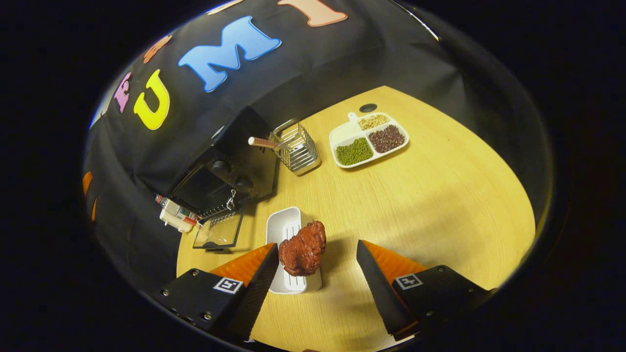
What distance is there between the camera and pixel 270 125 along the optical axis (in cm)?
53.7

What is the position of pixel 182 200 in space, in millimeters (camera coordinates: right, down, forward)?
(-368, 66, 317)

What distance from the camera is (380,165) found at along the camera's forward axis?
0.842 ft

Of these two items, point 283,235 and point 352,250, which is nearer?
point 352,250

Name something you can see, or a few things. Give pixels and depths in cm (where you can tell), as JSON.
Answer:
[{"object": "wooden table", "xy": [440, 195], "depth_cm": 16.9}, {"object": "wire rack", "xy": [296, 146]}, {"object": "oven", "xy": [234, 166], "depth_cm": 27.6}, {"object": "food", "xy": [303, 249]}, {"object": "white tray", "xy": [288, 227], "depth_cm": 25.8}]

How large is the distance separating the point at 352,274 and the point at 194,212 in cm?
45.2

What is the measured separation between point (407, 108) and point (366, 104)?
0.135 metres

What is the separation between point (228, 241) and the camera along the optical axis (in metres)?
0.292

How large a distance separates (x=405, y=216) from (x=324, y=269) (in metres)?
0.142

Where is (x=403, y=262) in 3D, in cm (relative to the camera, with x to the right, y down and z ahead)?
(6.6, 7.0, 8.8)

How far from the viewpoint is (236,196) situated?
0.345 m

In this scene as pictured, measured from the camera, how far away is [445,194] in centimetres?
16.5

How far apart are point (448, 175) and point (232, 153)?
0.381 m

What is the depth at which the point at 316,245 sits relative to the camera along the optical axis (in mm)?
152

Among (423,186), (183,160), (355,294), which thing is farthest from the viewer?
(183,160)

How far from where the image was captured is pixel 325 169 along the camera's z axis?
12.72 inches

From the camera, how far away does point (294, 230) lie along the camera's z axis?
251mm

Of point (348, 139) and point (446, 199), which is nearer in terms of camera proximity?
point (446, 199)
